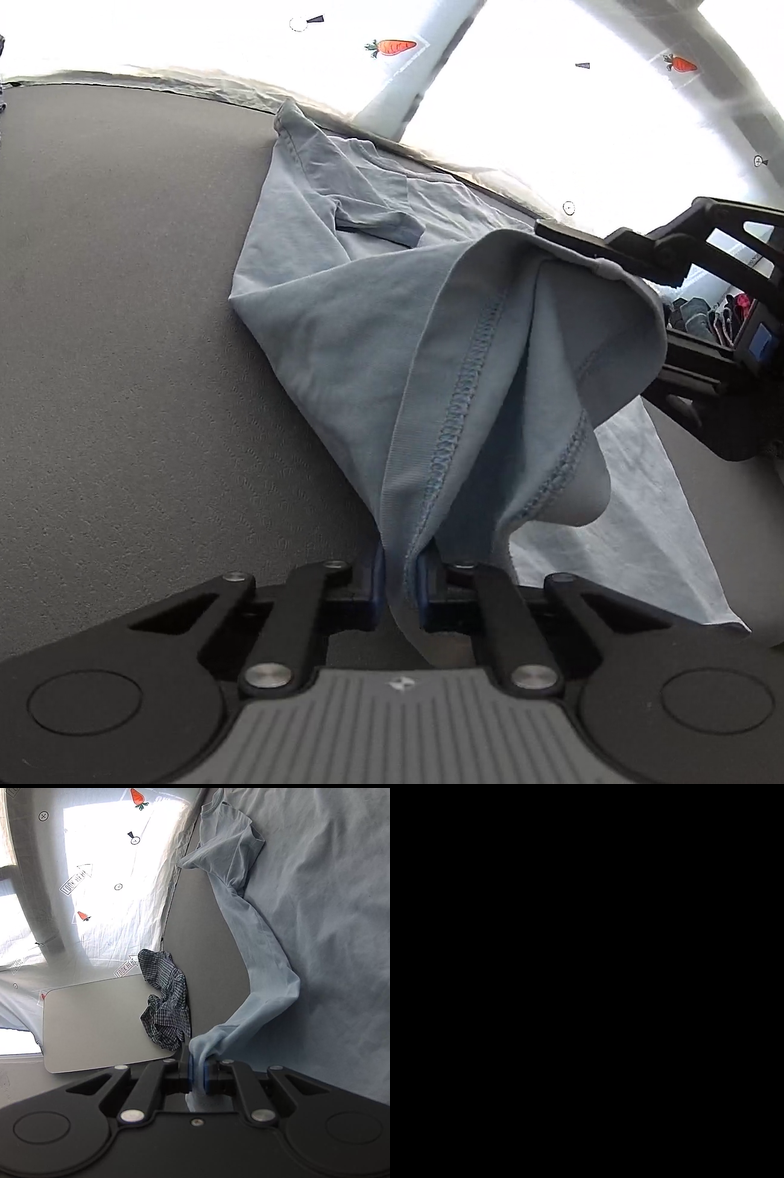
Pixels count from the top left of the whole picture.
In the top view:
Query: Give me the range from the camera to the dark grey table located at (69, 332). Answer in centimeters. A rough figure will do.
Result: 21 cm.
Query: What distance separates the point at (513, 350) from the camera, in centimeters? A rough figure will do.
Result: Roughly 12 cm from the viewpoint.
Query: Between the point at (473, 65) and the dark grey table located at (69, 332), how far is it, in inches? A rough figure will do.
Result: roughly 26 in
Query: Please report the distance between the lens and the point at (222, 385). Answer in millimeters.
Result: 238 mm from the camera.
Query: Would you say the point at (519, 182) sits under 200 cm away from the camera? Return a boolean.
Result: True
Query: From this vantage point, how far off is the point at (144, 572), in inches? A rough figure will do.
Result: 6 in or so.
